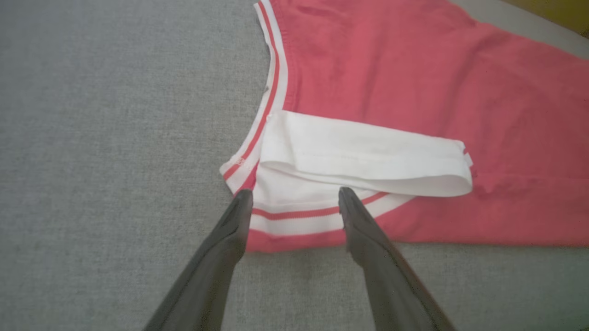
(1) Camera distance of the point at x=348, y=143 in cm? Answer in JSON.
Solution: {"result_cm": 15}
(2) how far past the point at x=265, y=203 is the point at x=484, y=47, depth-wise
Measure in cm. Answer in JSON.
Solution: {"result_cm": 10}
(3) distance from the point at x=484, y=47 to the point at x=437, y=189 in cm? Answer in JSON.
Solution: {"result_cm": 20}
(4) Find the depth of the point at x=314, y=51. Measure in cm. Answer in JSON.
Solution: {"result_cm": 19}
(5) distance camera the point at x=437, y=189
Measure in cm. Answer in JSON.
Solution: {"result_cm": 14}
